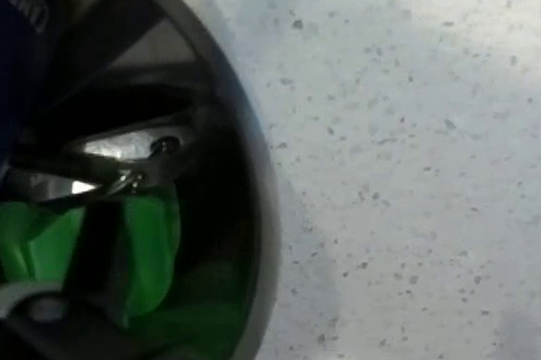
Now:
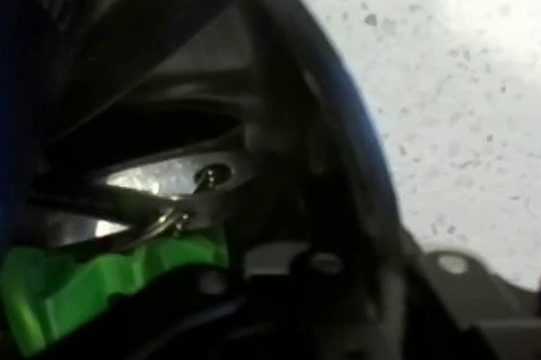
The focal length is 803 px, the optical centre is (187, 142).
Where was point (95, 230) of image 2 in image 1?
[72, 188]
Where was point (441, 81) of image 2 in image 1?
[359, 73]
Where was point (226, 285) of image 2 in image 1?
on the gripper
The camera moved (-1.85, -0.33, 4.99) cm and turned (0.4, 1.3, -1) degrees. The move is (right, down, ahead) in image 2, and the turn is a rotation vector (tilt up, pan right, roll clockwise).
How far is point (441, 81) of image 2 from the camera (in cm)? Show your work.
In image 1: (359, 73)
Lens distortion: small
Corrected for the turn = (359, 73) rotated by (-0.4, -1.3, 1) degrees = (341, 82)
Disparity in x = 341 - 441 = -100 px
Pixels from centre = 341 - 187 = 154 px
Depth = (focal length * move right - pixels from centre * move ahead) / disparity = (803 * (-1.85) - 154 * 4.99) / (-100) = (-1485.55 - 768.46) / (-100) = -2254.01 / (-100) = 22.5 cm
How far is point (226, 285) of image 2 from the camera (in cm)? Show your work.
In image 1: it moves with the camera, so can't triangulate
Estimated depth ≈ 11.9 cm
